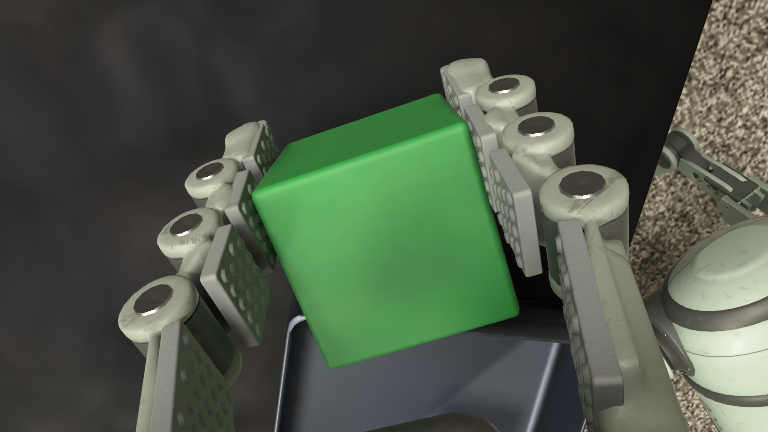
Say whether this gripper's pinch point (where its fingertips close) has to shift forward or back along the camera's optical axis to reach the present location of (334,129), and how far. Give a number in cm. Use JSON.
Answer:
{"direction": "forward", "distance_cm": 2.1}

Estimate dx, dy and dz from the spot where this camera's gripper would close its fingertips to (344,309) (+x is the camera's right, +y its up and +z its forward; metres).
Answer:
(-0.005, -0.043, -0.013)

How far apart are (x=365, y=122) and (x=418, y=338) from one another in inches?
2.67

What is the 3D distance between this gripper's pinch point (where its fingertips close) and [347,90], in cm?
13.9

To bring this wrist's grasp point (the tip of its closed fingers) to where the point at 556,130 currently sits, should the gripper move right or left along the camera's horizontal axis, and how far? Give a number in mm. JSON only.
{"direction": "right", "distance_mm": 41}

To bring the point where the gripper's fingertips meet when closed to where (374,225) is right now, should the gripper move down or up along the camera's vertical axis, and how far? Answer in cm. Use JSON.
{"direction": "down", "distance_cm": 2.0}

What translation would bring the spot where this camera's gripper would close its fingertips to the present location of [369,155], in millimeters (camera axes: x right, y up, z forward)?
(2, -4, -26)

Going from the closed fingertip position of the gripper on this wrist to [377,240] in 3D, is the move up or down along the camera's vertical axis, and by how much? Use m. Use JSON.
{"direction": "down", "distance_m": 0.024}

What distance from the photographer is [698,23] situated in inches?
11.32

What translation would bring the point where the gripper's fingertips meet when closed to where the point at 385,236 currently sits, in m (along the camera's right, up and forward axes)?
(0.006, -0.023, -0.020)

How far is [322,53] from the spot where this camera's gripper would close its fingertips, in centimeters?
14.1

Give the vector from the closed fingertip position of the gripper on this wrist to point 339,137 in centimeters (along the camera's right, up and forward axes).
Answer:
(-0.8, 0.5, 0.5)

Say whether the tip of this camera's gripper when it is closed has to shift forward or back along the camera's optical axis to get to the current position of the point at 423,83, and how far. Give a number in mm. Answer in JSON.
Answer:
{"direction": "forward", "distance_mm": 132}

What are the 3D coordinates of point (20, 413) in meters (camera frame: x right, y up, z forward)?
(-0.221, -0.120, 0.316)

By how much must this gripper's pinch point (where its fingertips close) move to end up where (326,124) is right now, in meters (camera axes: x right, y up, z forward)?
(-0.026, 0.032, 0.133)

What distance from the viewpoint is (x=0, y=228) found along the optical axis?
28.0cm

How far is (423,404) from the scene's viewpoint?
1.128 ft

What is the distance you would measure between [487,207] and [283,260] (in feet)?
0.172

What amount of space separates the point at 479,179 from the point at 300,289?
0.053 meters

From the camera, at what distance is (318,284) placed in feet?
0.437
